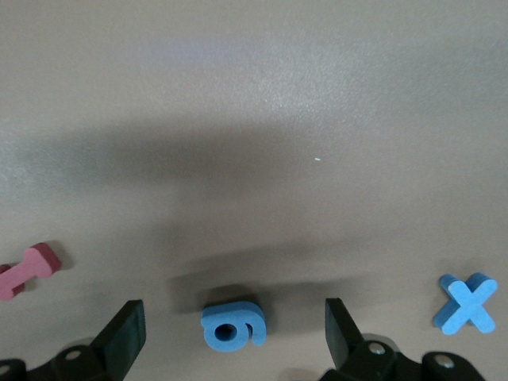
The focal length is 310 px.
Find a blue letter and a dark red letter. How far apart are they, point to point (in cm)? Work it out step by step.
Blue letter: at (233, 325), depth ~ 15.7 cm
Dark red letter: at (25, 270), depth ~ 14.9 cm
Offset in the image plane ~ 10.6 cm
Depth offset = 15.7 - 14.9 = 0.8 cm
Total distance = sqrt(offset in the image plane**2 + depth offset**2) = sqrt(10.6**2 + 0.8**2) = 10.6 cm
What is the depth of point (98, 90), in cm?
14.0
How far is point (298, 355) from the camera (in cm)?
17.0
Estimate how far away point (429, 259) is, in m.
0.16
